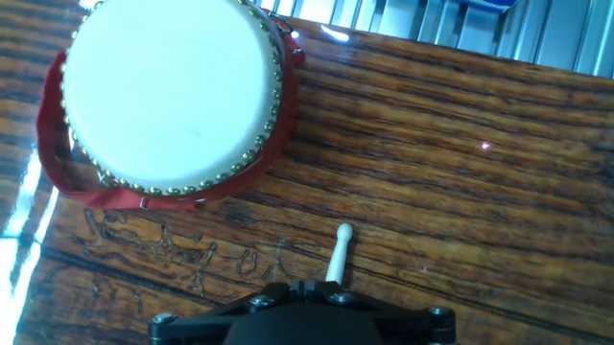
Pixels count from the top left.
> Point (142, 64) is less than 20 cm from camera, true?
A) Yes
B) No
B
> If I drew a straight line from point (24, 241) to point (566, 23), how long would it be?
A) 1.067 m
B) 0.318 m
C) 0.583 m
C
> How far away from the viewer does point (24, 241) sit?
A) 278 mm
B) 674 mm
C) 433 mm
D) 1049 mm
C
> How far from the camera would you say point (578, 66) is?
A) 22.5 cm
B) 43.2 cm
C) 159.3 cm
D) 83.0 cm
B
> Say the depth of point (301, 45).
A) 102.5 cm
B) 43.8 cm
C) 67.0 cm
B
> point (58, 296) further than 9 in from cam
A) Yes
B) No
A
